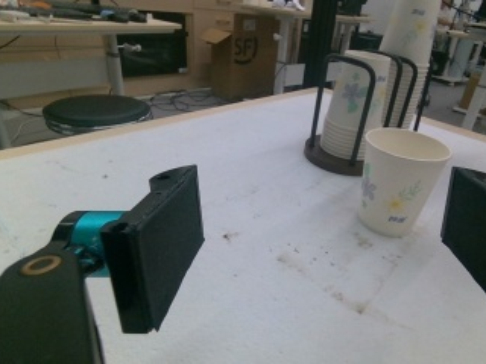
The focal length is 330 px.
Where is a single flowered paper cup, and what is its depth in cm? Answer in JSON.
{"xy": [401, 182], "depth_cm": 26.4}
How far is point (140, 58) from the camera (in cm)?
255.7
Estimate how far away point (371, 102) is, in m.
0.37
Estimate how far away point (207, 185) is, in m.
0.34
